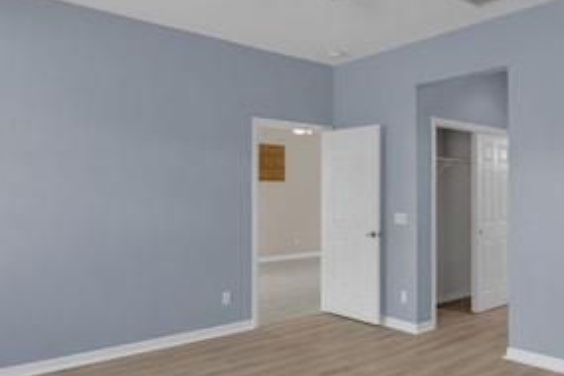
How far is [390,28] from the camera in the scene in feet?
14.9

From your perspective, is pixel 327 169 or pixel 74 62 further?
pixel 327 169

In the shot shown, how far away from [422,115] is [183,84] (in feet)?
7.77

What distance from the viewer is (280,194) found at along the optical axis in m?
10.3

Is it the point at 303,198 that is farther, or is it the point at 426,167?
the point at 303,198

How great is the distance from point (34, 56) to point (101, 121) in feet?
2.17

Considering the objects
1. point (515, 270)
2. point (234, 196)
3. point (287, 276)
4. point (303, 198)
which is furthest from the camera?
point (303, 198)

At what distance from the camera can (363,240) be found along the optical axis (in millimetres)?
5347

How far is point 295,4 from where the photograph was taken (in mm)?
4172

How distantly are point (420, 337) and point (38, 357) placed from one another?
10.5 feet

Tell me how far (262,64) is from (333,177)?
147 cm

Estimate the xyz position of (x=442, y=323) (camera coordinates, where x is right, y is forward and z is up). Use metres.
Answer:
(1.77, 5.07, -1.49)

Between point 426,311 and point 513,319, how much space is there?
1193mm

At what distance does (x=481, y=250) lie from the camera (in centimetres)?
549

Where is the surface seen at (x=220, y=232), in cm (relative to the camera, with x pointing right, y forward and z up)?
(-53, 532, -45)

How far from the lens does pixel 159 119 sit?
5.03m

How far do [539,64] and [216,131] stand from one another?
3.19 meters

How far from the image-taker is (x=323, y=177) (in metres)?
6.00

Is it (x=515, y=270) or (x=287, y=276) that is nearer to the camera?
(x=515, y=270)

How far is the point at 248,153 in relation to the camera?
5478 millimetres

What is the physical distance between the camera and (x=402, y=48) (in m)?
5.02

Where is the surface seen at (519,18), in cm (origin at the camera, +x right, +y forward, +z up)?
(202, 379, 145)

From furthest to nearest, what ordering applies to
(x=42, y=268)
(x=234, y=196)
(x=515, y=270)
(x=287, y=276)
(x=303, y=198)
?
(x=303, y=198) → (x=287, y=276) → (x=234, y=196) → (x=42, y=268) → (x=515, y=270)
